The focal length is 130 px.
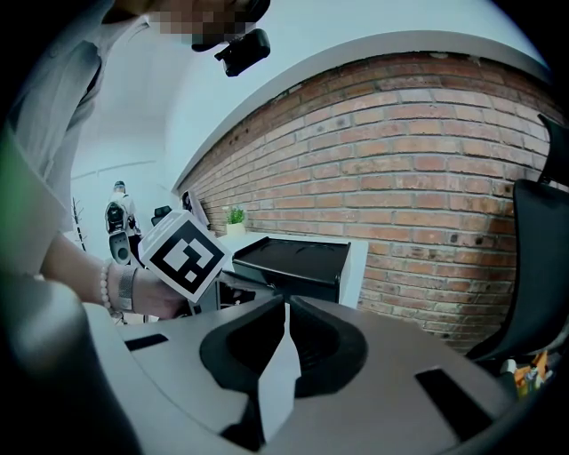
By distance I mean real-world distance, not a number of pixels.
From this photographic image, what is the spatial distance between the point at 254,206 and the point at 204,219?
2.809 feet

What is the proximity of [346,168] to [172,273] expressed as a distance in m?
0.553

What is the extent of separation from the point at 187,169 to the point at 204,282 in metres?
1.781

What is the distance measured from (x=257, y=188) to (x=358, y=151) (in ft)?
1.890

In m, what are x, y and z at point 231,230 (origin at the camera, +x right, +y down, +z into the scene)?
(-0.347, 0.023, 0.789)

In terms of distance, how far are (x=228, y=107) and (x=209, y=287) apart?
2.891ft

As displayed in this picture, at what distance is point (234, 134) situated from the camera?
79.2 cm

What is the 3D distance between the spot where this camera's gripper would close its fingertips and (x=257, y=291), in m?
0.091

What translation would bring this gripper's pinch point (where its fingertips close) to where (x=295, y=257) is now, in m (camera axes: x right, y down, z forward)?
(0.024, 0.013, 0.178)

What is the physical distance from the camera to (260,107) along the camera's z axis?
0.600 metres

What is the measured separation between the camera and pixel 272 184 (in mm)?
699

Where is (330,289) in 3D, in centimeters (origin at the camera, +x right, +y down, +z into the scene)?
(6.3, 9.3, 18.5)

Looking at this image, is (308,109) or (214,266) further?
(308,109)

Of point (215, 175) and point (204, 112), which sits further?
point (215, 175)

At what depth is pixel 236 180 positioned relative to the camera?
90.1cm

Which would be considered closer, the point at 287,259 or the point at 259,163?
the point at 287,259

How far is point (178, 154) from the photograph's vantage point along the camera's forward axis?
1.303 m

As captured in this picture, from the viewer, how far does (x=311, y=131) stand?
19.49 inches

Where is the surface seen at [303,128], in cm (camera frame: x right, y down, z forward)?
(6.9, -43.4, 50.9)

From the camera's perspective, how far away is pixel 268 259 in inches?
11.53

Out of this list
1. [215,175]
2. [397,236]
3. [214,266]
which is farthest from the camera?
[215,175]

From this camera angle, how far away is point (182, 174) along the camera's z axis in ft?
4.698

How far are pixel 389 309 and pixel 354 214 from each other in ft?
1.558

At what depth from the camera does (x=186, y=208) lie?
1.177 metres

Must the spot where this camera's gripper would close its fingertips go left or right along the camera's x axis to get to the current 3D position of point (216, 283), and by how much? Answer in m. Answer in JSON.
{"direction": "left", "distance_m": 0.072}

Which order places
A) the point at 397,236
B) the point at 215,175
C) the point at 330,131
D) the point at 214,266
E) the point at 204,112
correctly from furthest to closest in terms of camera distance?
the point at 215,175 > the point at 204,112 > the point at 330,131 > the point at 397,236 > the point at 214,266

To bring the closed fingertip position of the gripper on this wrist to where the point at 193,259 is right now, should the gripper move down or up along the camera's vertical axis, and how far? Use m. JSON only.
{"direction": "up", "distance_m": 0.022}
